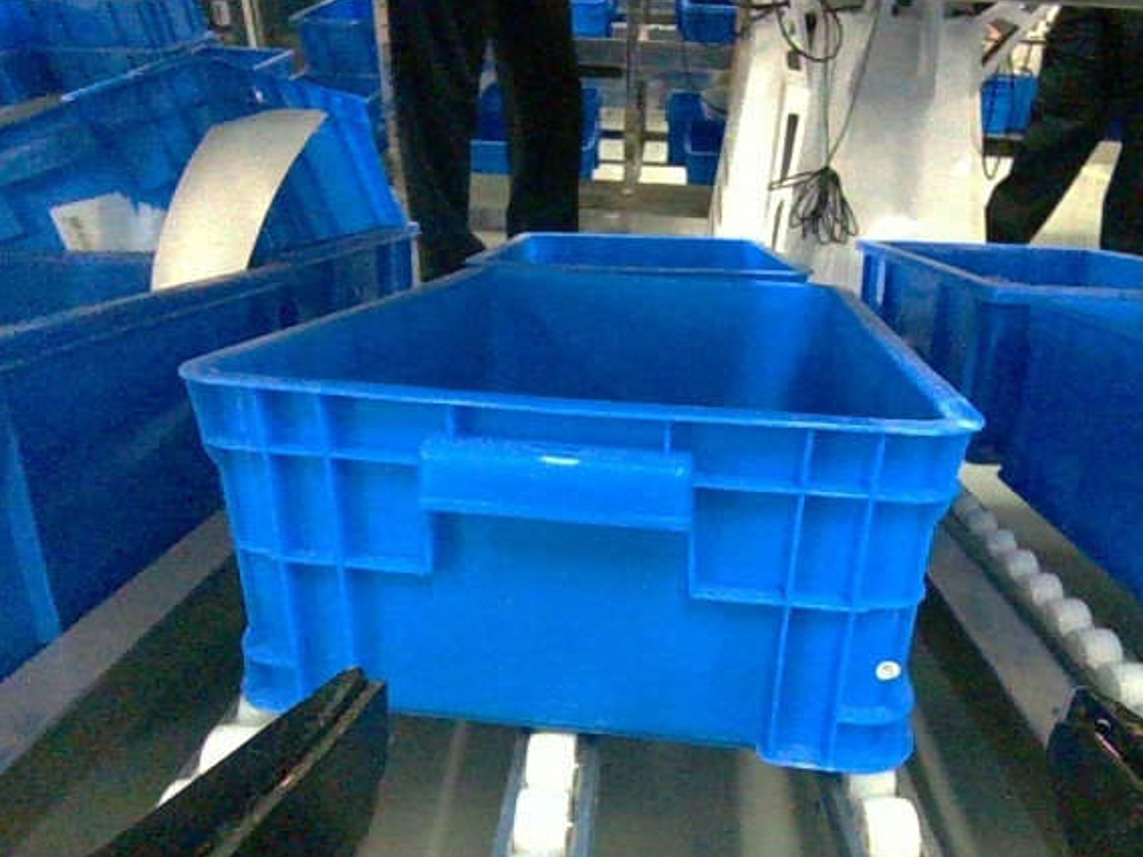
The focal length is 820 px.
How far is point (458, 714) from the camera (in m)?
0.370
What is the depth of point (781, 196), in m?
1.443
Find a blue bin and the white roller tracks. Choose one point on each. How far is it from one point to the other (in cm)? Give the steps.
Blue bin: at (583, 527), depth ≈ 31.9 cm
White roller tracks: at (545, 811), depth ≈ 33.1 cm
Offset in the image plane ≈ 11.8 cm
Depth offset = 33.1 - 31.9 = 1.2 cm
Total distance = sqrt(offset in the image plane^2 + depth offset^2) = sqrt(11.8^2 + 1.2^2) = 11.9 cm
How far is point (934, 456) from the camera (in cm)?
29.9
